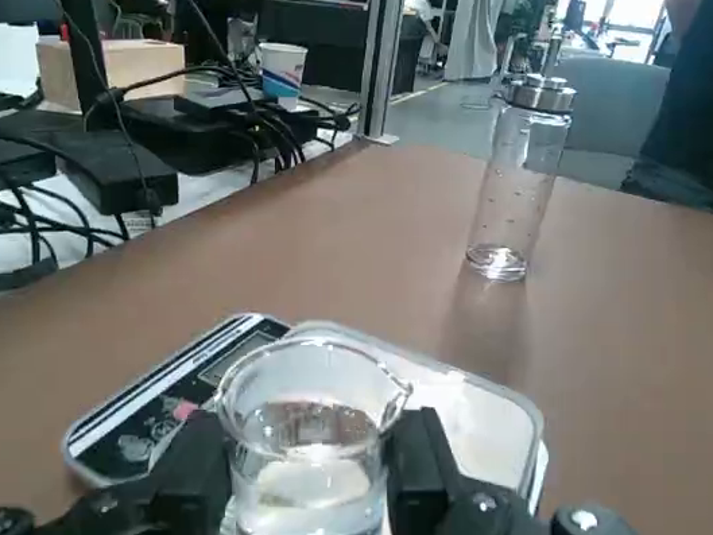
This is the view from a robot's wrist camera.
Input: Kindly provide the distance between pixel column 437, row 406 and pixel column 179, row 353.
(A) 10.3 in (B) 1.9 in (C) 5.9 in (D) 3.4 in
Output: (C)
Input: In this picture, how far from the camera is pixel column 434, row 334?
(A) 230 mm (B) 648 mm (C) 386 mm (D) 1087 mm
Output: (C)
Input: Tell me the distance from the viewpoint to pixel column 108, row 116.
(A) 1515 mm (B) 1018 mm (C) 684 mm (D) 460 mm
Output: (C)
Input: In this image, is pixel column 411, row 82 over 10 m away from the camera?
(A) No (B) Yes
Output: (A)
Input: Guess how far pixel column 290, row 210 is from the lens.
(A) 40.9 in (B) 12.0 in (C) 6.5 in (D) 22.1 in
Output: (D)
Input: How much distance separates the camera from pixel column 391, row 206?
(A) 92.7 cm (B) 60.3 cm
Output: (B)
